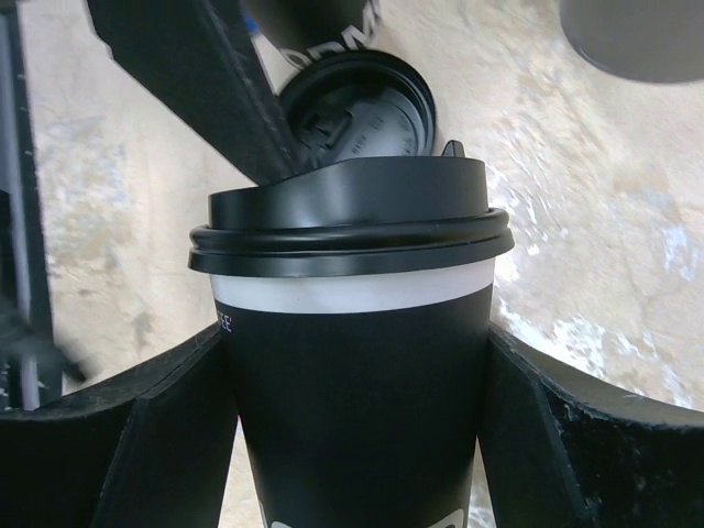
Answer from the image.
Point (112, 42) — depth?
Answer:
11.2 cm.
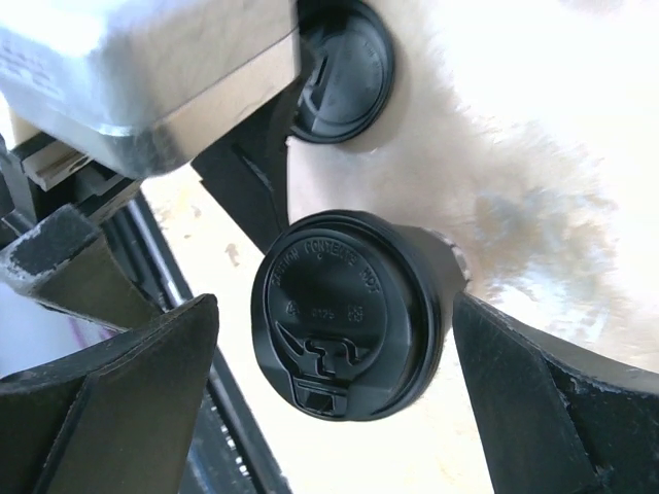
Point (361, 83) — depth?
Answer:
25.9 cm.
